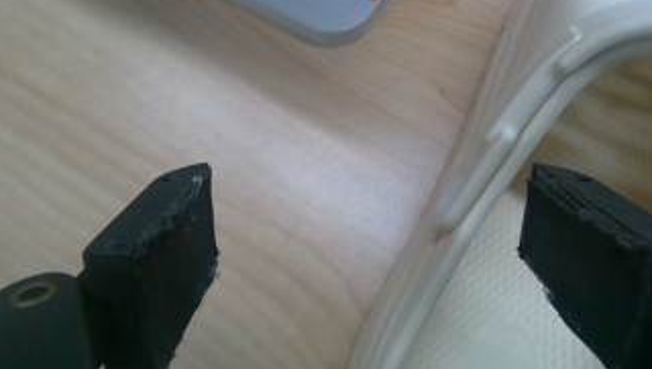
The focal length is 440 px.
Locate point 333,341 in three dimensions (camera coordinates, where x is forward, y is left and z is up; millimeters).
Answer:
(184, -3, -64)

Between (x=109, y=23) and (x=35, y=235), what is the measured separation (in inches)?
4.55

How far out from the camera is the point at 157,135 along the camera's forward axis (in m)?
0.214

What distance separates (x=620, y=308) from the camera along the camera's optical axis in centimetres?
7.1

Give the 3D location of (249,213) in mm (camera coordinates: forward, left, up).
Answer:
(201, 34, -13)

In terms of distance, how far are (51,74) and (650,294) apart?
261 millimetres

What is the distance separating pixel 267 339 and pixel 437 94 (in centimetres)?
13.5

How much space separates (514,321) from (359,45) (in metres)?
0.145

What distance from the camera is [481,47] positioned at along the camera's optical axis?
0.715ft

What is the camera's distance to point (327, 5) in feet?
0.721

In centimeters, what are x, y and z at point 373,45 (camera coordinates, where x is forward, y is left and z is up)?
(22.2, -2.4, 7.0)

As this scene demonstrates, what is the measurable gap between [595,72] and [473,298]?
0.348ft

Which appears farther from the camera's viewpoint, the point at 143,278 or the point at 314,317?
the point at 314,317

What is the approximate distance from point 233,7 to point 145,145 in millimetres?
87

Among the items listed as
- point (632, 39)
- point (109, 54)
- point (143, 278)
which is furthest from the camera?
point (109, 54)

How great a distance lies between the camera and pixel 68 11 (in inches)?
9.41

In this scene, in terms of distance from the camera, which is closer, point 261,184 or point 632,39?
point 632,39

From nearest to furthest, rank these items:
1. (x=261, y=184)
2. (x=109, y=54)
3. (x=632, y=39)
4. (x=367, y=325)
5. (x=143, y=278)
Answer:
(x=143, y=278), (x=632, y=39), (x=367, y=325), (x=261, y=184), (x=109, y=54)

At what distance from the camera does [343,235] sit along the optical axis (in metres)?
0.196

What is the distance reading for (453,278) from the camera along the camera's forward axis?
0.188 m

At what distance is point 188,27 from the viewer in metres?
0.231

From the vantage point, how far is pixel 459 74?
21.5 cm
